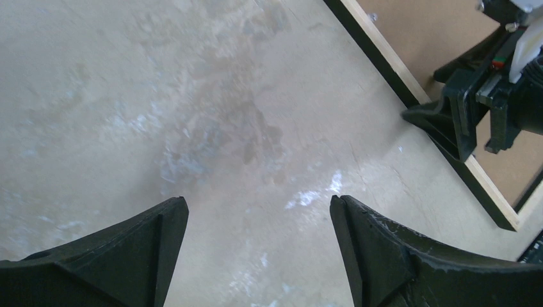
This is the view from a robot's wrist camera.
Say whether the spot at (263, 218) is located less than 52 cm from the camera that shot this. Yes.
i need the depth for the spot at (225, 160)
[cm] About 25.8 cm.
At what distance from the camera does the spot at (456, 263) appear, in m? 0.058 m or so.
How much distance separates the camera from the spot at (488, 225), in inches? Somewhere near 13.5 in.
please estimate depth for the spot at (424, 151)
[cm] Estimated at 31.6 cm.
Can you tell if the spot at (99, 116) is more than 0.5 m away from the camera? No.
